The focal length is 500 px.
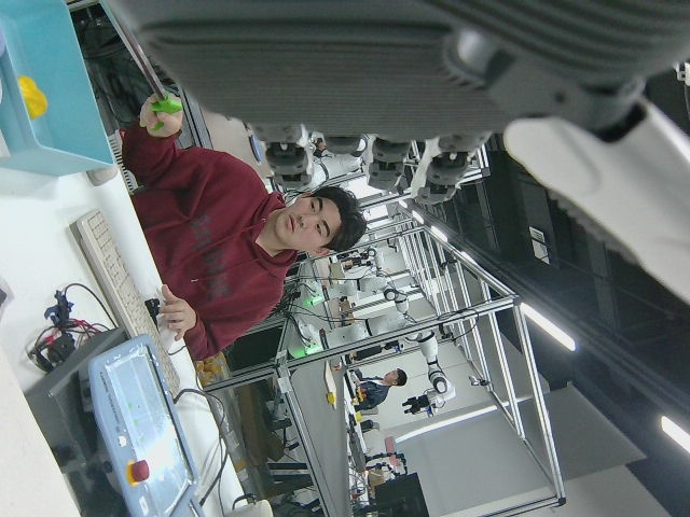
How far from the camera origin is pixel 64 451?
67.7 centimetres

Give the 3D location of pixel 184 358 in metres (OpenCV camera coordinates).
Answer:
(-0.412, 0.259, 1.269)

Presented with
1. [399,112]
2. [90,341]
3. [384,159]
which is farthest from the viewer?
[90,341]

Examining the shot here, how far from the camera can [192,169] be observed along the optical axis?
140.4cm

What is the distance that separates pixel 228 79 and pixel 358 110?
26 mm

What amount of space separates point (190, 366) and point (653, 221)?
1.306 meters

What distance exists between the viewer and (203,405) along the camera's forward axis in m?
1.280

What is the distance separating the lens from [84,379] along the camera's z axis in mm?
712

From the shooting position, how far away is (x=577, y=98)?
82mm

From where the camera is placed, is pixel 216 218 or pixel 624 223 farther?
pixel 216 218

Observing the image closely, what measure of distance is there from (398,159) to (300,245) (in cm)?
120.8

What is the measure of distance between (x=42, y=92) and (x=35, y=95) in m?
0.092

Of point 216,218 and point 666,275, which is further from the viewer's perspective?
point 216,218

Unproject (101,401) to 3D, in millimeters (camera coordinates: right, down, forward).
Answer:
(-347, 205, 706)

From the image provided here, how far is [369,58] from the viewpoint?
82 millimetres

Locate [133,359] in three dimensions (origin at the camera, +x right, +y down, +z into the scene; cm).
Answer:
(-35.4, 17.0, 82.6)

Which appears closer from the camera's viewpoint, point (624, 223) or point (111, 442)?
point (624, 223)

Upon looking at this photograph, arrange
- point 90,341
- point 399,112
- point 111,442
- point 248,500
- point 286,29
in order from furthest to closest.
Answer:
point 248,500 > point 90,341 > point 111,442 > point 399,112 > point 286,29

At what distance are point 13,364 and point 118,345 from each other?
0.182 m

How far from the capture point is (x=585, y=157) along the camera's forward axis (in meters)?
0.094

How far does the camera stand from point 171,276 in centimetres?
138.7

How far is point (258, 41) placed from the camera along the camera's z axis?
0.081 meters

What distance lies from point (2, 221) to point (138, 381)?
323 mm
